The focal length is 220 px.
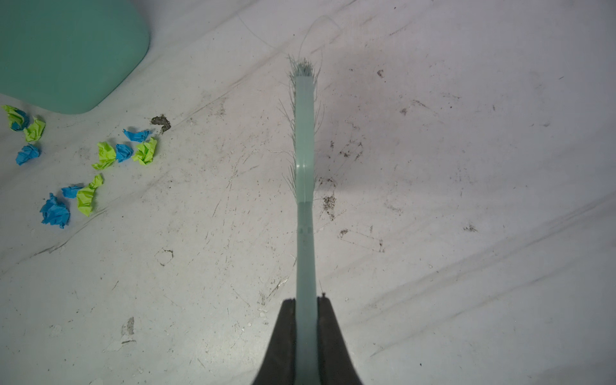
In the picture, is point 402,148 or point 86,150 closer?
point 402,148

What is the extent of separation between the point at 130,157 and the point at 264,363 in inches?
13.37

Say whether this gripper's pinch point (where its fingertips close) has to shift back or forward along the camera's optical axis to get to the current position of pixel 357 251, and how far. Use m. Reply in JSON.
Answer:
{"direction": "forward", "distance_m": 0.153}

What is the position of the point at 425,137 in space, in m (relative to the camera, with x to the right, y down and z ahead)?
(0.145, -0.054, 0.259)

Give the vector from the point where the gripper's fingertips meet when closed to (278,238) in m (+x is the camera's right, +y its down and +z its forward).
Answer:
(-0.029, 0.008, 0.165)

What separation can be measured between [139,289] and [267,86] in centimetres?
29.2

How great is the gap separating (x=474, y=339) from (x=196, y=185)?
35.3 centimetres

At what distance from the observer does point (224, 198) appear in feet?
0.902

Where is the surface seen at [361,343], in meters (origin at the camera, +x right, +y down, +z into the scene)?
(0.062, 0.158, 0.232)

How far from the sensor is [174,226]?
0.277m

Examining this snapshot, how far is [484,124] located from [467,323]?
20.7 centimetres

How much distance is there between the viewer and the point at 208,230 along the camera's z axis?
0.271 metres

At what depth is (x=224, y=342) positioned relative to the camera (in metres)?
0.248

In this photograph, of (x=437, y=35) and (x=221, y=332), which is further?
(x=437, y=35)

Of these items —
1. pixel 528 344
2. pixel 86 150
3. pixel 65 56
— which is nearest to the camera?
pixel 528 344

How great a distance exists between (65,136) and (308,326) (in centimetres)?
44.1

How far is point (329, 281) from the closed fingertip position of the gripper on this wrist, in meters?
0.162

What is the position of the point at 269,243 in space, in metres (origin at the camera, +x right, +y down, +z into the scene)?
(-0.042, 0.065, 0.260)

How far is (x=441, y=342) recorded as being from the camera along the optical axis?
0.225 meters

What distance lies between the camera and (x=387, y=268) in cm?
24.1

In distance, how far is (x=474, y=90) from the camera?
10.26 inches

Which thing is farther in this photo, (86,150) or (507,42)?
(86,150)

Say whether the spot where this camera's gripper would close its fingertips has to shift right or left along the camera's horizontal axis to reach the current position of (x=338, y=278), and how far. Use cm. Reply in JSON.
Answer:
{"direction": "right", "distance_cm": 4.0}

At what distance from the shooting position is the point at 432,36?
27.7 centimetres

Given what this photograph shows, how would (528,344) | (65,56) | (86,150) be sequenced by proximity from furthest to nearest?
(86,150), (65,56), (528,344)

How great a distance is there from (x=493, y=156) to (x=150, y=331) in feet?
1.463

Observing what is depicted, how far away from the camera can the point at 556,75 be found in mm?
253
